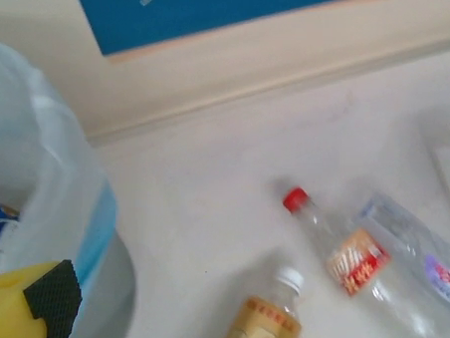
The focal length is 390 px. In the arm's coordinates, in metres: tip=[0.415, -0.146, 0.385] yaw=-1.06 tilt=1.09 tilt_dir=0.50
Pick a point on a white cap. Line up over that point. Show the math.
White cap: at (289, 275)
Where the gripper would land: below the image
Gap right in the image ≈ 0.033 m
Gap up in the image ≈ 0.098 m
Image right, in the arm's axes = (cos(yaw), sin(yaw)) = (cos(-1.06), sin(-1.06)) = (0.489, -0.872)
Image up, in the arm's axes = (-sin(yaw), cos(yaw)) = (0.872, 0.489)
Move = gap right * image right + gap up * image up = 0.033 * (0.489, -0.872) + 0.098 * (0.872, 0.489) = (0.102, 0.019) m
New position = tip + move = (0.415, -0.146) + (0.102, 0.019) = (0.517, -0.127) m
Length of the move = sqrt(0.102^2 + 0.019^2) = 0.104 m
Already lined up (within 0.02 m)? 0.104 >= 0.02, so no
